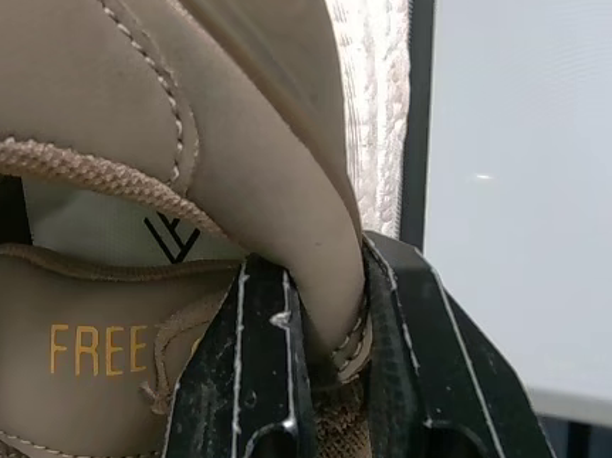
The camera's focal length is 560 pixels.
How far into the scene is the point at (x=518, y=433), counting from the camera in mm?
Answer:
64 millimetres
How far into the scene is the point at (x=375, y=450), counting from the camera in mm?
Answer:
76 millimetres
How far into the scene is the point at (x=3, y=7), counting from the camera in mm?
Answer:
58 millimetres
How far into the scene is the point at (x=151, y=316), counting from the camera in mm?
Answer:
100 millimetres
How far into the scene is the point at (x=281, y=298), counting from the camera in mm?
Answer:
74 millimetres
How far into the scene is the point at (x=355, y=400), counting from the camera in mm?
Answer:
87 millimetres
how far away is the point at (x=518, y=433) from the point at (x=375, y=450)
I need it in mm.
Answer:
20 millimetres
